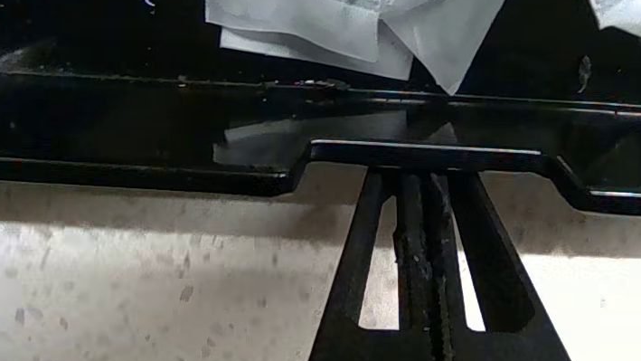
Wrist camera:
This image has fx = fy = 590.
Question: distance camera the spot at pixel [609, 316]
Answer in cm. A rough figure will do.
Answer: 16 cm

Question: Could you work out the distance between the spot at pixel [437, 17] and the spot at pixel [102, 4] in cm? A rough figure will do.
Answer: 8 cm

Question: How much distance separates the camera from the spot at pixel [102, 4] in cm? A rough figure will do.
Answer: 14 cm

